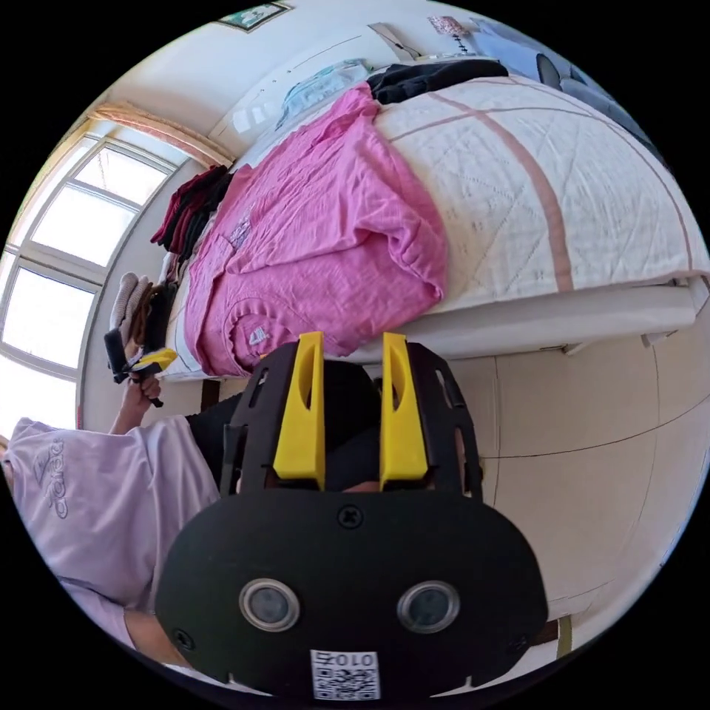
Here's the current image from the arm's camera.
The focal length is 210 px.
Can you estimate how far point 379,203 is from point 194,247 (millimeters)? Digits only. 859
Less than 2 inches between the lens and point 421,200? no
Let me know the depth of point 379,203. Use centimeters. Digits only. 10.8
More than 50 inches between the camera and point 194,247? no
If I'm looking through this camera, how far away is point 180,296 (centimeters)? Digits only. 53.4
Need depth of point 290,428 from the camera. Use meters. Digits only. 0.070
